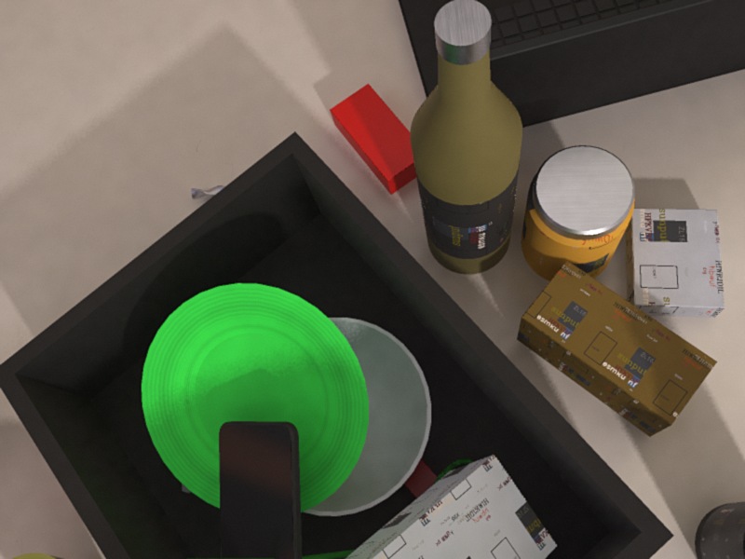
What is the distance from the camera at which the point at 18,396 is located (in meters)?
0.55

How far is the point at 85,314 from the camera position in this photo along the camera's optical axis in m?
0.57

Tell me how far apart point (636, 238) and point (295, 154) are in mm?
294

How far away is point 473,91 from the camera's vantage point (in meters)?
0.43

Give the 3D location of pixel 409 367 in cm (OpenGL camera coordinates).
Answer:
(3.0, -7.1, -59.3)

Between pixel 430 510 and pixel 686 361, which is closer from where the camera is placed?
pixel 430 510

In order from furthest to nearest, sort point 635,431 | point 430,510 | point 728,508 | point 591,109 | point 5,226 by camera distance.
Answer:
point 5,226
point 591,109
point 635,431
point 728,508
point 430,510

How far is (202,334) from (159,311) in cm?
10.1

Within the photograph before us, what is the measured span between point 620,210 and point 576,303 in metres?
0.08

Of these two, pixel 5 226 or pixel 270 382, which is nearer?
pixel 270 382

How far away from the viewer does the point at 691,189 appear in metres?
0.66

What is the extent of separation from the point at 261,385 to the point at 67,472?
150 mm

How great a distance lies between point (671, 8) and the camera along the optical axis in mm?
490

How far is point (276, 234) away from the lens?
0.67 metres

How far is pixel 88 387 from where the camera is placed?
2.129 feet

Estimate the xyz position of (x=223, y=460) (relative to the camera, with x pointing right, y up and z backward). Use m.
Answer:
(-0.107, -0.130, -0.528)

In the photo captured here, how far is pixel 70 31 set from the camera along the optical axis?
2.670 ft
